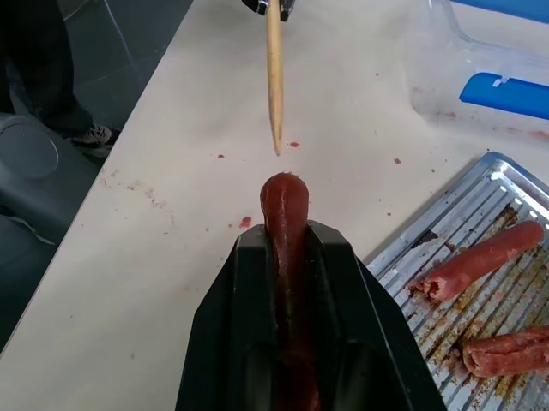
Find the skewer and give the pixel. [274, 77]
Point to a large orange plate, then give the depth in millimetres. I can't tell, because I don't see any large orange plate.
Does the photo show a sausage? Yes
